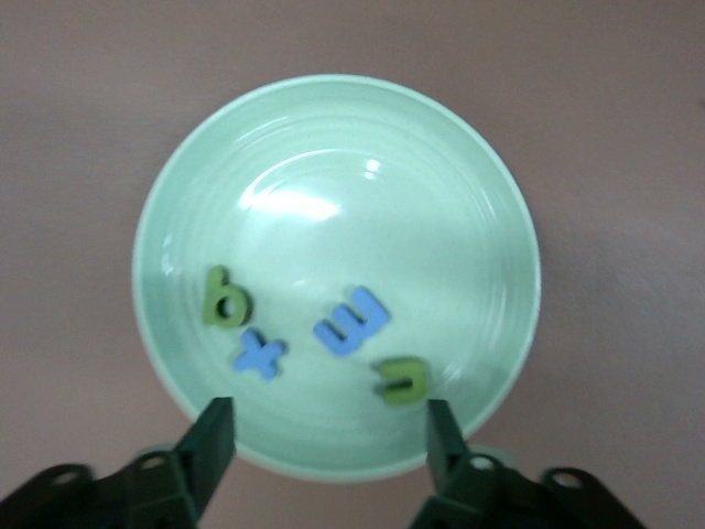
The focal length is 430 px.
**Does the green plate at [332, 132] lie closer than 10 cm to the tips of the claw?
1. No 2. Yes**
1

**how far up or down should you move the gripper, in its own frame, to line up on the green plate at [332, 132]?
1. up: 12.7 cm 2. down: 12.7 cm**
1

